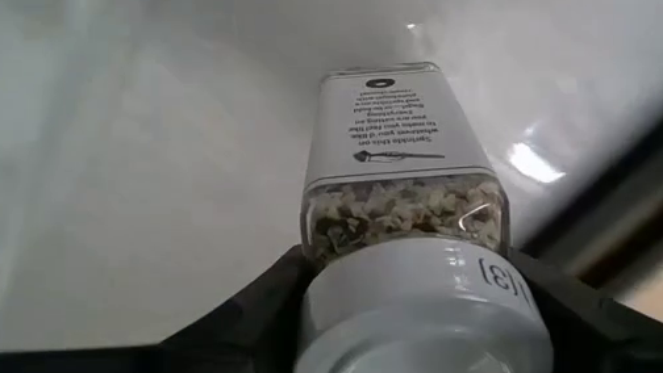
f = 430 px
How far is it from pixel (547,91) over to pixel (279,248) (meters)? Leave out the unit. 0.142
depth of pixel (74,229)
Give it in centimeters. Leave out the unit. 19.8
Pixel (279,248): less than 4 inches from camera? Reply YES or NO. NO
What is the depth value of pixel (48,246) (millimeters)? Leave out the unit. 202
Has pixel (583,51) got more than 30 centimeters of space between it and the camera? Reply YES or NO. NO
